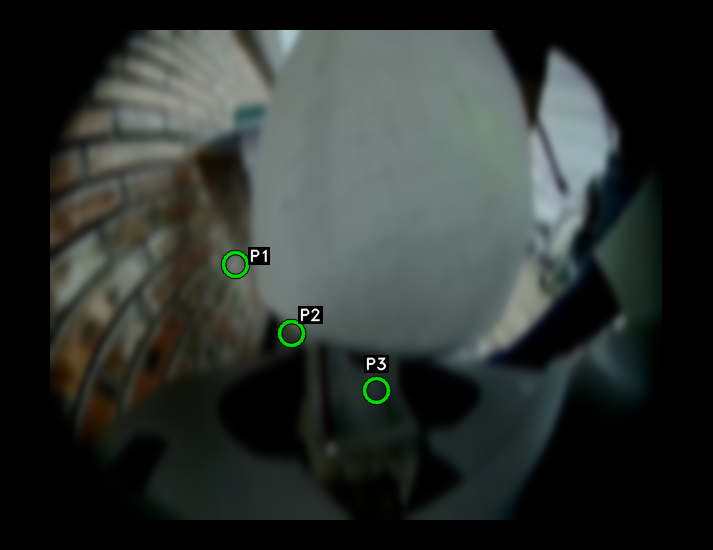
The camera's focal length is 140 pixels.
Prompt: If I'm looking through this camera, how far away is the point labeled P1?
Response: 38.6 cm

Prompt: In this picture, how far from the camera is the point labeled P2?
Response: 63.0 cm

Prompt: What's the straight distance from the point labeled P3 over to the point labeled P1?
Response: 50.8 cm

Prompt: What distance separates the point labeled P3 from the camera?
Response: 18.9 cm

